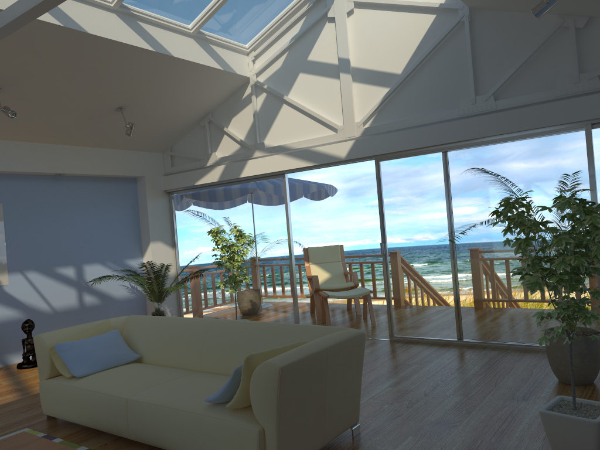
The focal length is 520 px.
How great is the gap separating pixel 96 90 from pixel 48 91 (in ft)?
1.58

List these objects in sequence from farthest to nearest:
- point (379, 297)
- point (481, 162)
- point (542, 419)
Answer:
point (379, 297) > point (481, 162) > point (542, 419)

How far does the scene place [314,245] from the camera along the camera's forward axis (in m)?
12.7

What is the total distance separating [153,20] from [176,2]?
0.30 m

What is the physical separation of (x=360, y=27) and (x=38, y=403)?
4.83 metres

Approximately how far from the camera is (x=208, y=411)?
2829mm

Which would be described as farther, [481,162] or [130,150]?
[130,150]

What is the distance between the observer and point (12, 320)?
19.7 ft

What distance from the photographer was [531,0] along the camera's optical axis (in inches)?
169

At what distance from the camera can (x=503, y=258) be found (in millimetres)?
4880

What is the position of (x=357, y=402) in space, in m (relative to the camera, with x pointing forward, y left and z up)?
(3.19, -0.35, -1.09)

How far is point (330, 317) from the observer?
7259mm

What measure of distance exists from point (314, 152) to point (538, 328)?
9.76 ft

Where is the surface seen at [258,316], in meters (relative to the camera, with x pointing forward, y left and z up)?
(6.80, 0.55, -1.20)

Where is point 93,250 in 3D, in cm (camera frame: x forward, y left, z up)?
(689, 274, -34)

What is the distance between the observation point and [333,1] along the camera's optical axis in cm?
582

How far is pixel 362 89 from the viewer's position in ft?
18.8

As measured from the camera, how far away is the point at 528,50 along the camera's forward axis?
15.4 feet

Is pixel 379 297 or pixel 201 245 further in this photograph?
pixel 379 297

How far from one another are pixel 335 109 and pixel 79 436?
13.5 feet

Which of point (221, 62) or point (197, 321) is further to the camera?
point (221, 62)

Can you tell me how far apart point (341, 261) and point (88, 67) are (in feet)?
14.6

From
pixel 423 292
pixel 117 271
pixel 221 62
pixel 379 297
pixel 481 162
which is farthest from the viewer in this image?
pixel 379 297
